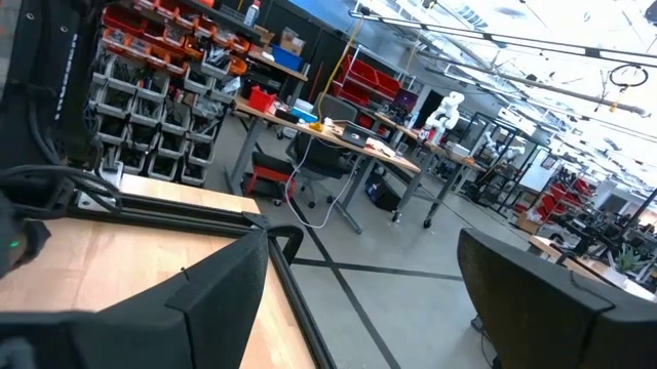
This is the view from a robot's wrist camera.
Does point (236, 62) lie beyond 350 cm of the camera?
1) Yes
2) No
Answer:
2
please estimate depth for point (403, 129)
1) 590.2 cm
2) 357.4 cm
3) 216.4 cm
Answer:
2
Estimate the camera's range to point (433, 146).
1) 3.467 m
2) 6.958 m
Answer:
1
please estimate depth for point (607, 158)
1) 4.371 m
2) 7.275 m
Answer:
1
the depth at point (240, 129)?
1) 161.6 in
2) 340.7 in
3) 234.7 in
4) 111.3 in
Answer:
1
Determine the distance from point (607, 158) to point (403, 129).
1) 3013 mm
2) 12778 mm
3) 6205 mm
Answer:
1
